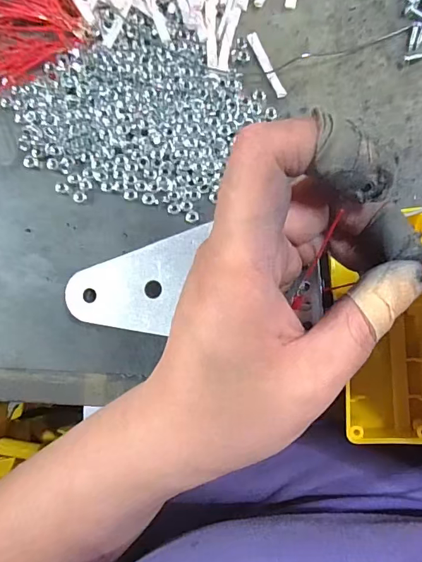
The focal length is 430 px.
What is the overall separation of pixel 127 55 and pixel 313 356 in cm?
20.4

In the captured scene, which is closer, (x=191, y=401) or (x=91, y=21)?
(x=191, y=401)

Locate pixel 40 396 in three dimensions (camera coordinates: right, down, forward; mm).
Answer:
(-98, 68, 252)

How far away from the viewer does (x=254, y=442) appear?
5.67 inches

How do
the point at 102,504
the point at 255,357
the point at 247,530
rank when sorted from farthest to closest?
the point at 247,530 > the point at 102,504 > the point at 255,357

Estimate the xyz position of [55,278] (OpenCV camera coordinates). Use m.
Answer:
(-0.089, 0.000, 0.256)

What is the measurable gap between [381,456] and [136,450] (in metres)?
0.173

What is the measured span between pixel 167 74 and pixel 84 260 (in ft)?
0.370

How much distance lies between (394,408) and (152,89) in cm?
21.8

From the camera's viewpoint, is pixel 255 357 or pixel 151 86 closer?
pixel 255 357

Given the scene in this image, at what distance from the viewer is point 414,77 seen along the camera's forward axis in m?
0.243

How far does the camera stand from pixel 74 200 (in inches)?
10.11

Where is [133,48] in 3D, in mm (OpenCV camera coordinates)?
(-42, -127, 254)

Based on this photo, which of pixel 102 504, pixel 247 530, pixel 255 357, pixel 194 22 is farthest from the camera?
pixel 194 22

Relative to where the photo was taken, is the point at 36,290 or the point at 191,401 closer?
the point at 191,401

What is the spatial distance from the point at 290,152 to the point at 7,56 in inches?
8.37

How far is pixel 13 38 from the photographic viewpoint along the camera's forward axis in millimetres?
263

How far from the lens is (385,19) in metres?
0.246

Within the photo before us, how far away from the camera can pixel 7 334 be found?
0.842 feet

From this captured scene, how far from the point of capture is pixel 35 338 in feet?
0.836

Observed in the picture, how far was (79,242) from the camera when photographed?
254 mm

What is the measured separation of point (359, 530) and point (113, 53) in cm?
27.7

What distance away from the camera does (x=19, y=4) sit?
261 mm
